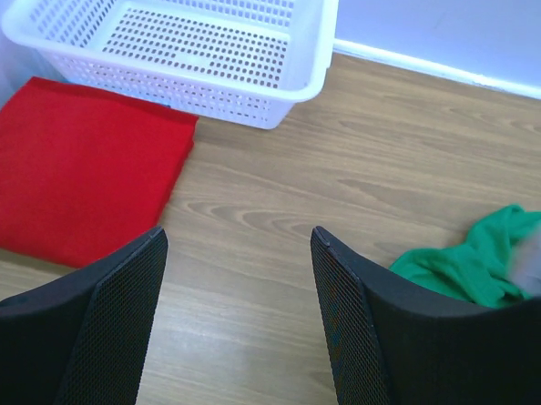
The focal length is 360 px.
From the end effector fingertips to the green cloth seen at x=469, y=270 it is 32.3 centimetres.
The lateral shift required before the jaws line up with the white basket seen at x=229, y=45 is 2.6 centimetres to the left.
From the viewpoint of this photo, the white basket is 53.1 centimetres away.
